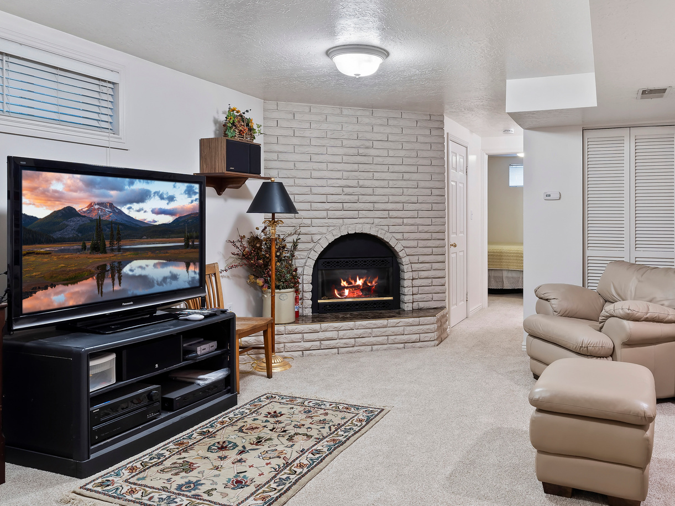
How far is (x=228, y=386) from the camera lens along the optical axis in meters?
3.84

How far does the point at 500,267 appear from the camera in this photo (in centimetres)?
878

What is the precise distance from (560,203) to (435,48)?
229 centimetres

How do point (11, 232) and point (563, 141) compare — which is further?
point (563, 141)

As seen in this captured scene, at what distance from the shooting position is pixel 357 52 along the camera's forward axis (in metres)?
3.54

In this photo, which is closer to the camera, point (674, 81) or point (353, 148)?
point (674, 81)

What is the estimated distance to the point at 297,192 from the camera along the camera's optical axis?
5459mm

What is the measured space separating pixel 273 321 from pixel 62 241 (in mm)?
1887

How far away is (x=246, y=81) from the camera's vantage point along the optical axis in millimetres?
4630

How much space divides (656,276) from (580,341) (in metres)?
0.98

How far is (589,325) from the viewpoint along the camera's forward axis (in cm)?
394

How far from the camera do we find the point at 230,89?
16.2 ft

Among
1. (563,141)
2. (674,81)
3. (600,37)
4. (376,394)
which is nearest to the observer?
(600,37)

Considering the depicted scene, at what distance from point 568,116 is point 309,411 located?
3.23m

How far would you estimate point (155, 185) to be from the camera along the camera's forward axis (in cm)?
359

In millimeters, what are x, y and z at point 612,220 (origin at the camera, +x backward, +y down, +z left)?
(-4910, -311, -2602)

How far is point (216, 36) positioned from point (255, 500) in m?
2.67

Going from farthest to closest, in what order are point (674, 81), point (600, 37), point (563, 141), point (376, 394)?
point (563, 141) > point (376, 394) > point (674, 81) > point (600, 37)

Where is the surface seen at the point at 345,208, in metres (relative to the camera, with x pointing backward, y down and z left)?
(-5.59, -0.46, -0.10)

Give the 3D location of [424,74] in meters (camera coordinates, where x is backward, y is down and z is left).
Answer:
(-4.19, -1.40, -0.69)

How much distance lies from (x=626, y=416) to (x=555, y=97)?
285 cm

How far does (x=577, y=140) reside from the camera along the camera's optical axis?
4.95 m

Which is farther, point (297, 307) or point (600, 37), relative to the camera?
point (297, 307)
